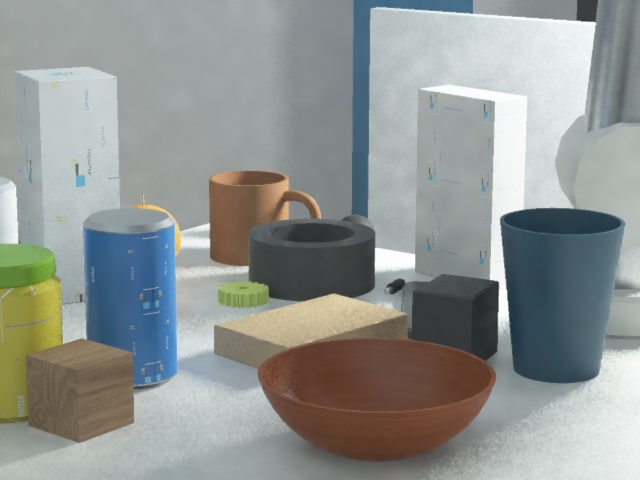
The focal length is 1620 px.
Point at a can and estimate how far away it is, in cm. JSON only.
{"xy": [133, 289], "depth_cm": 115.3}
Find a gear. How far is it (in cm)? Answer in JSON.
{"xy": [243, 294], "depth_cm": 138.4}
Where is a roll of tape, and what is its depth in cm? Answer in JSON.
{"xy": [312, 261], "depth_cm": 139.6}
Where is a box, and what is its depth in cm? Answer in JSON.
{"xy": [467, 179], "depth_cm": 143.4}
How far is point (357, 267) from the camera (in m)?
1.414
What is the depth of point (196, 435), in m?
1.083
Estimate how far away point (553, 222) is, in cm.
123.9
